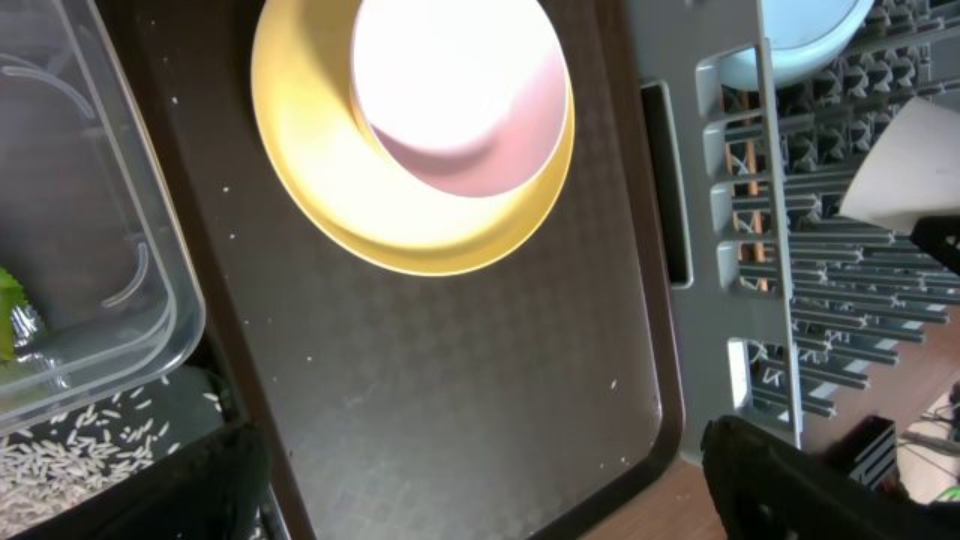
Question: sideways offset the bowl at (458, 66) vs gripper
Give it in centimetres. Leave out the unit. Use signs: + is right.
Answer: -1.5

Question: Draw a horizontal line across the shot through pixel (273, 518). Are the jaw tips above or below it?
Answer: above

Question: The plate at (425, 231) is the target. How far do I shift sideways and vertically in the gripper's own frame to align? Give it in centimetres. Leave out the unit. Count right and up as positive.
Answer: (-3.4, -3.2)

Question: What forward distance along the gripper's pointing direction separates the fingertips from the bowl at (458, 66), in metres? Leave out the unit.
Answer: 0.235

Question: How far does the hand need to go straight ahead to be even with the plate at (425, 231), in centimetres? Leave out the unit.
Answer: 19.4

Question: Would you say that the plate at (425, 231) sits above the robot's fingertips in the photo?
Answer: yes

